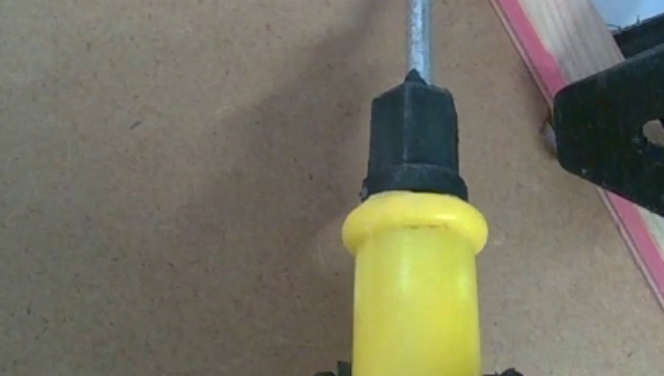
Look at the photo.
Compare the depth of the spot at pixel (423, 183) and the spot at pixel (366, 67); which is closer to the camera? Answer: spot at pixel (423, 183)
Estimate how far from the lens the spot at pixel (340, 49) is. (in cm) Leave out the unit. Answer: 11.9
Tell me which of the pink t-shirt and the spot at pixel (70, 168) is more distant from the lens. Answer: No pink t-shirt visible.
Locate a screwdriver with one point. Answer: (414, 287)
